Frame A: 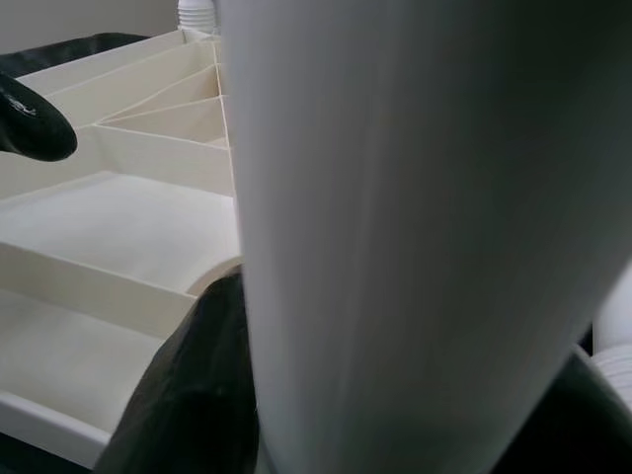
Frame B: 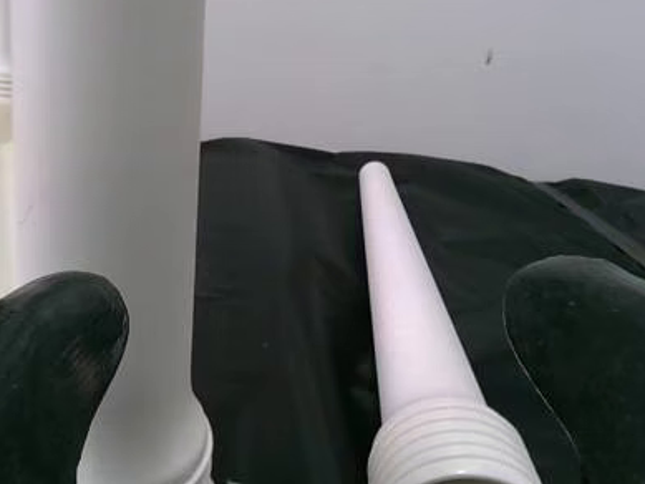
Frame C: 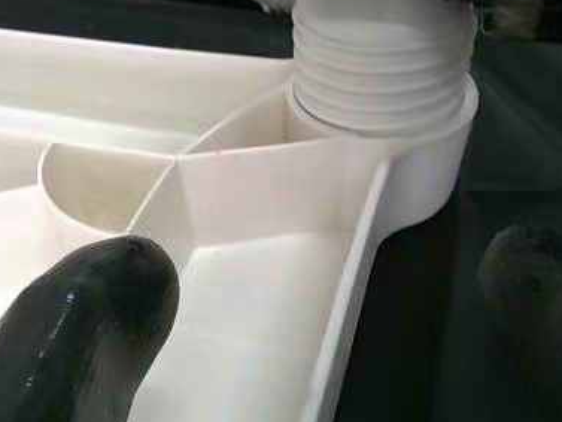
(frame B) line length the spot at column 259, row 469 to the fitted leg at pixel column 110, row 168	13 cm
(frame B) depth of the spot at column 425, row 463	18 cm
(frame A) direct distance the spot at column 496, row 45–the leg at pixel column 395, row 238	2 cm
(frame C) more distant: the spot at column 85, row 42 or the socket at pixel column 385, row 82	the spot at column 85, row 42
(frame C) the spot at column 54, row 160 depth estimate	18 cm
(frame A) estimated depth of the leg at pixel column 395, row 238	5 cm
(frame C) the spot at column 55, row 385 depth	6 cm
